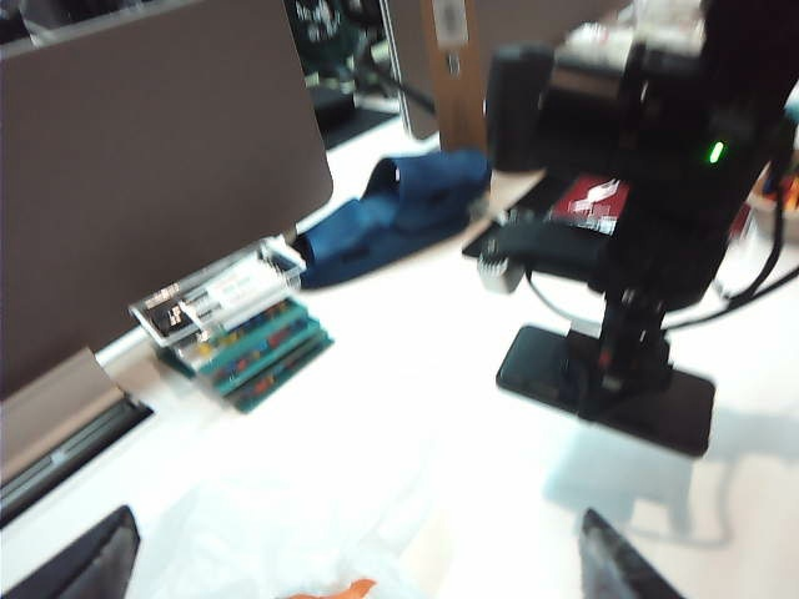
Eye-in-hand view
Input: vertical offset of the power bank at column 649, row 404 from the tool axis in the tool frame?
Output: Down by 159 millimetres
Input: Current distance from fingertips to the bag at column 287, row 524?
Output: 394 millimetres
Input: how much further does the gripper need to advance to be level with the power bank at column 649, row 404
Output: 228 millimetres
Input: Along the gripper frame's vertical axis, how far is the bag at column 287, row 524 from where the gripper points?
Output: Down by 296 millimetres
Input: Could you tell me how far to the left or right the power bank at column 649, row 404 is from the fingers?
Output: Right by 163 millimetres
